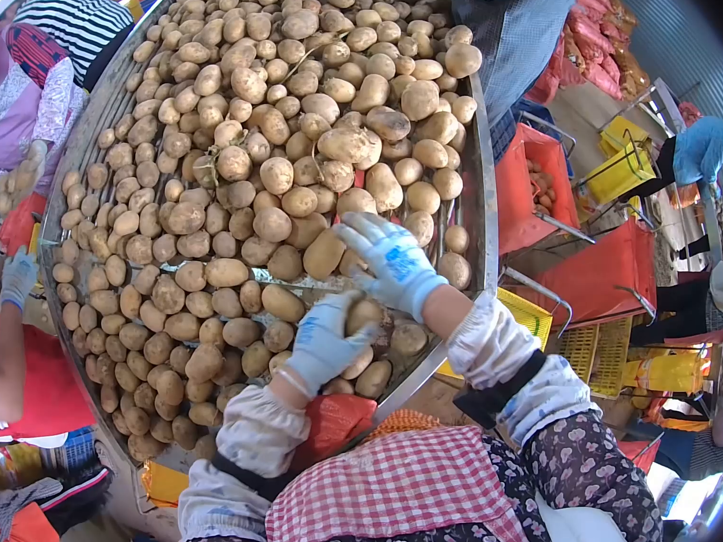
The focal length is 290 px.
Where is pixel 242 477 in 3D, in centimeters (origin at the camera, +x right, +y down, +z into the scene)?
(-13.3, 24.1, 25.7)

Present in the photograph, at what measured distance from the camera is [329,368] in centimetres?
34.0

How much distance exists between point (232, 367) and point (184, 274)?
0.17 meters

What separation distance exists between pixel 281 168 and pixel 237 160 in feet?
0.24

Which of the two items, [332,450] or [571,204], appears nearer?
[332,450]

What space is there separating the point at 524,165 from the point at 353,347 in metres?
0.67

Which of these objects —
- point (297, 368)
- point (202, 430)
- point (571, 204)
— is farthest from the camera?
point (571, 204)

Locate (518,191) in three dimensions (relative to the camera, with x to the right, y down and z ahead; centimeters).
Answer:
(42.2, -21.1, 68.1)

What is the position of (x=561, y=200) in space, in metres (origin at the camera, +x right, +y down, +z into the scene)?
(0.631, -0.219, 0.741)

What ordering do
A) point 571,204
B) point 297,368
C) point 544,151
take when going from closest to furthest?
point 297,368 < point 571,204 < point 544,151

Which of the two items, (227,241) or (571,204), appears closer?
(227,241)

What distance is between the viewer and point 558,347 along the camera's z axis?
1.18m

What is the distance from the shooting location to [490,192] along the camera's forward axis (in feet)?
1.50

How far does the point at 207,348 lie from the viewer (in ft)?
1.23

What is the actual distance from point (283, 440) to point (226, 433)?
0.07 metres

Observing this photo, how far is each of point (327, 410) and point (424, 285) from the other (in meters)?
0.21

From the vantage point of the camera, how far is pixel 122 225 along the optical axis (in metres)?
0.39

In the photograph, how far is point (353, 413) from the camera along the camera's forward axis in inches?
14.20

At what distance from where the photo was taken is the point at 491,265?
0.44 meters

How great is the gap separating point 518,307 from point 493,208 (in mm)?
258

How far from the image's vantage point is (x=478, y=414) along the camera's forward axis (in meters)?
0.32

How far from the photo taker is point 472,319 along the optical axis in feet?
1.04

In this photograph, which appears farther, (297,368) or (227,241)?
(227,241)
